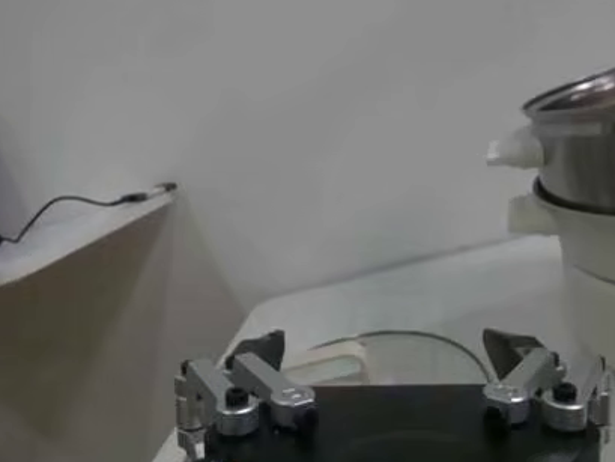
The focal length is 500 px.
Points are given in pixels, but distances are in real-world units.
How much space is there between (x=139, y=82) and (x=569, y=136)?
0.638 metres

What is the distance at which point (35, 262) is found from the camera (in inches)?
20.71

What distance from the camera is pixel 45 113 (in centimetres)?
81.2

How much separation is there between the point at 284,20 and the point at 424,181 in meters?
0.305

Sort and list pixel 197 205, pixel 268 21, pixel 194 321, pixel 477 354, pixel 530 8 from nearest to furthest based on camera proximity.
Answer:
pixel 477 354 < pixel 530 8 < pixel 268 21 < pixel 197 205 < pixel 194 321

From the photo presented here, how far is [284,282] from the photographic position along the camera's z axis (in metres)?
0.821

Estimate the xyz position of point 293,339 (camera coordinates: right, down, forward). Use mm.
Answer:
(-16, 137, 636)

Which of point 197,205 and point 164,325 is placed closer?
point 197,205

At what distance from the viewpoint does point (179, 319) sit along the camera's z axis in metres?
0.876

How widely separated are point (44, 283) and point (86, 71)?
374mm

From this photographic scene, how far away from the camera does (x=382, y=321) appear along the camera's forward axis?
608 mm

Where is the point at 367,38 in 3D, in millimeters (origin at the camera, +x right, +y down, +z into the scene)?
(85, -269, 687)

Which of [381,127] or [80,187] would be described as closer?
[381,127]

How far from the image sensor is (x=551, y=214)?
375 mm

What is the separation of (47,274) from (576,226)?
2.784 feet

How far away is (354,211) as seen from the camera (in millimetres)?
764

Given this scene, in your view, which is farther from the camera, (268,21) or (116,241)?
(116,241)

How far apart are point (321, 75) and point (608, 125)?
48.1 centimetres

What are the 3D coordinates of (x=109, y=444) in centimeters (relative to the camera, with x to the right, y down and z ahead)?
(-37.6, 40.7, 98.5)

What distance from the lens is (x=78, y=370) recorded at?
94.5 centimetres

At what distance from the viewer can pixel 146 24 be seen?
29.18 inches

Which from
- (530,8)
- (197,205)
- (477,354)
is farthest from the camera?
(197,205)

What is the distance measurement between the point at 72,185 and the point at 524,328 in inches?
28.22
